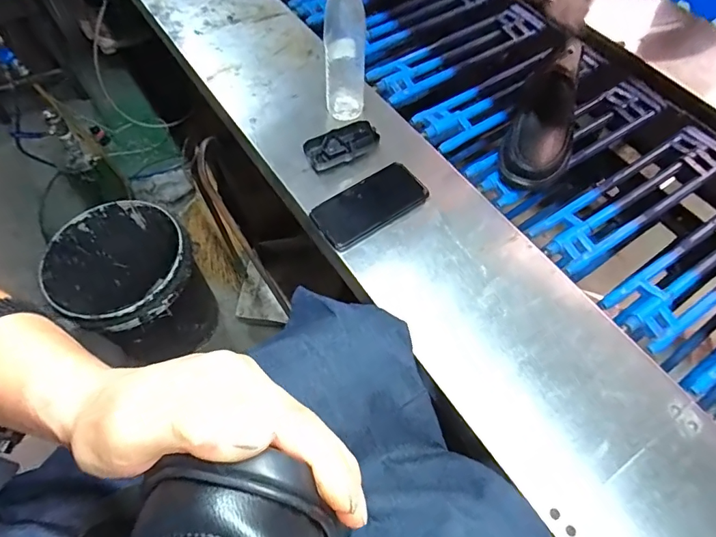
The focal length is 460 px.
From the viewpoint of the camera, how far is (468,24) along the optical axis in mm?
960

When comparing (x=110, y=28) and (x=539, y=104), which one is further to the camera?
(x=110, y=28)

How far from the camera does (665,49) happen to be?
972mm

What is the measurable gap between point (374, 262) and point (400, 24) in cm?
61.8

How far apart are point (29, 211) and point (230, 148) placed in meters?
0.720

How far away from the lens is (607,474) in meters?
0.484

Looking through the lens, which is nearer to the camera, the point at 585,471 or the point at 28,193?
the point at 585,471

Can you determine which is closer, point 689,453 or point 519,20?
point 689,453

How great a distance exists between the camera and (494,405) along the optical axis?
1.722 feet

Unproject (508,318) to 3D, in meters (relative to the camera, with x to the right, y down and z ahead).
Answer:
(0.189, 0.063, 0.570)

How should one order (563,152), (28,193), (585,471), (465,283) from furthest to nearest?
(28,193) → (563,152) → (465,283) → (585,471)

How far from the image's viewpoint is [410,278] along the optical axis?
0.602m

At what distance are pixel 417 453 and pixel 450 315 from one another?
0.170 meters

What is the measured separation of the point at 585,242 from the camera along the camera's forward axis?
67.5 cm

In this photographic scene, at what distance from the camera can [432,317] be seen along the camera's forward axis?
1.910ft

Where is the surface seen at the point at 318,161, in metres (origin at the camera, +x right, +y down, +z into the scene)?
(-0.059, -0.162, 0.690)

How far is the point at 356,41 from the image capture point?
0.655 metres

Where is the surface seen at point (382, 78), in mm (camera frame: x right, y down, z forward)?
(46, -359, 859)

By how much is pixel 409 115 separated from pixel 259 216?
114.3 cm

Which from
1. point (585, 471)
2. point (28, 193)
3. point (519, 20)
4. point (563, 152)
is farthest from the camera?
point (28, 193)

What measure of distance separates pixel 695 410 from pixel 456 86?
642 millimetres

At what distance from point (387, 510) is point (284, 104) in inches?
24.69

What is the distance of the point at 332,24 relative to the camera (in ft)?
2.077
